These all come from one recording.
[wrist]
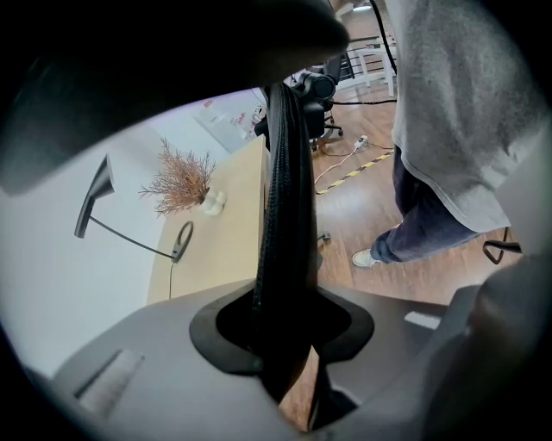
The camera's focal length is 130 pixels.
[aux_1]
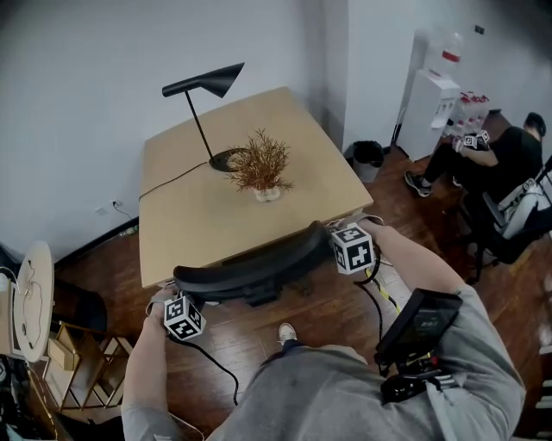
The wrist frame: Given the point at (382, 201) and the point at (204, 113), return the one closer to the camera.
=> point at (382, 201)
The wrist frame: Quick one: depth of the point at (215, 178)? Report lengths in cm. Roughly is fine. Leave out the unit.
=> 62
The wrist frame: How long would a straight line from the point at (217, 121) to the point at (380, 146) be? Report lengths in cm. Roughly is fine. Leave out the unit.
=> 184
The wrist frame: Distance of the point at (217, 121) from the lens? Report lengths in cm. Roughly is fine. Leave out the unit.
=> 131
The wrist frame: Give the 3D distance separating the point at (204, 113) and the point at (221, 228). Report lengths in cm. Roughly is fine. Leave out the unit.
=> 165
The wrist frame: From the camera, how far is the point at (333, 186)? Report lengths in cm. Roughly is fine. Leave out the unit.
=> 110
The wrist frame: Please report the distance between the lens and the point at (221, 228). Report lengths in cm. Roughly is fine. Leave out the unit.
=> 41
